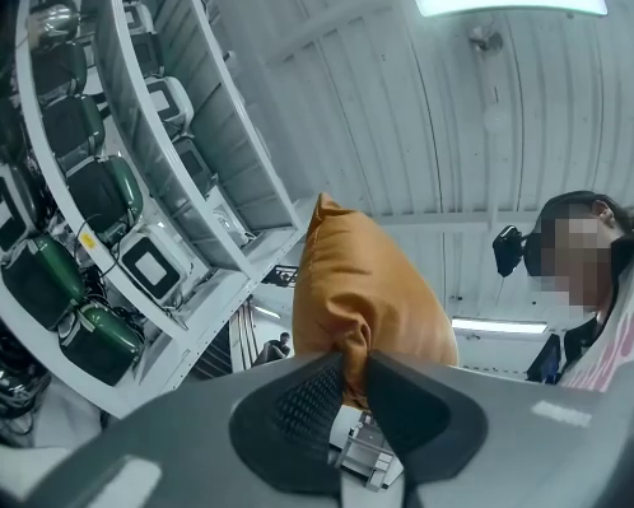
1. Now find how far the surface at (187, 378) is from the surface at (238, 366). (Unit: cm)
Around 130.6 centimetres
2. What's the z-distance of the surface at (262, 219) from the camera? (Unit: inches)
Around 53.4 inches
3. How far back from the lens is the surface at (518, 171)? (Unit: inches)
Around 37.2 inches
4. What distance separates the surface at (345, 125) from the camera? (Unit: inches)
Around 60.9 inches
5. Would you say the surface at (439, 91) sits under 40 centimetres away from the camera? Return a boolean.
False
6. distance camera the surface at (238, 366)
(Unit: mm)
Around 3682 millimetres
